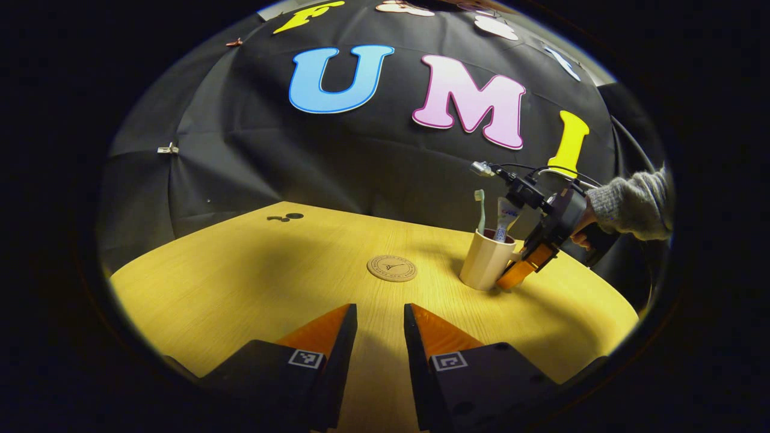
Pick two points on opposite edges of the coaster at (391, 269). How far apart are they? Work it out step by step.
Physical span ≈ 9.2 cm
Opposite edges: (366, 265), (417, 271)
Span in the image = √((417 - 366)² + (271 - 265)²) = 51 px
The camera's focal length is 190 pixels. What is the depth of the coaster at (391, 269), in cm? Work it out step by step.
Distance from the camera = focal length · physical span / span in the image = 190 · 9.2 / 51 = 34.3 cm
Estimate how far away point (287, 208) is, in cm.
57.6
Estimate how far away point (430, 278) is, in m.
0.316
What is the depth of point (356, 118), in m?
0.473
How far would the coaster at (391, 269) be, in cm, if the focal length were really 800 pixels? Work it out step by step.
Distance from the camera = focal length · physical span / span in the image = 800 · 9.2 / 51 = 144.3 cm
